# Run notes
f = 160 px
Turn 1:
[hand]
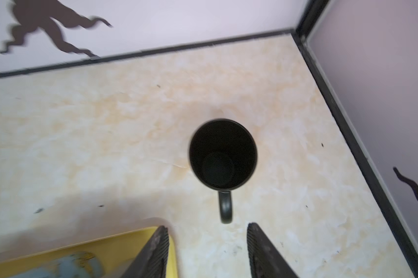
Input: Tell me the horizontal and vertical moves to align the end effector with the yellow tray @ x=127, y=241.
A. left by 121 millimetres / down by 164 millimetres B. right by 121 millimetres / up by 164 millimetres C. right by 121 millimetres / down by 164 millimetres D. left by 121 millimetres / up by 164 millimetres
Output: A
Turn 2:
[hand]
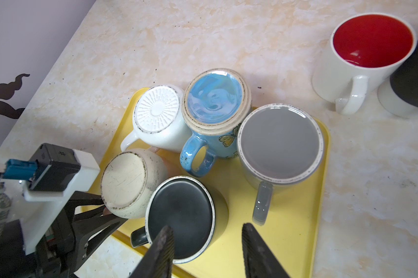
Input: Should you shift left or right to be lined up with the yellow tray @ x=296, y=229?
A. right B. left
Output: A
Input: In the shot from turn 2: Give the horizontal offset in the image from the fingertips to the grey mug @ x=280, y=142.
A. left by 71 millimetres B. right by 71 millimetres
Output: B
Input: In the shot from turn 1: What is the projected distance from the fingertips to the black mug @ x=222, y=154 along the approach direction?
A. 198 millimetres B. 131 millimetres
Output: A
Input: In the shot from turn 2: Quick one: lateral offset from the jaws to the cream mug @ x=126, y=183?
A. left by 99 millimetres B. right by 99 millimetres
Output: A
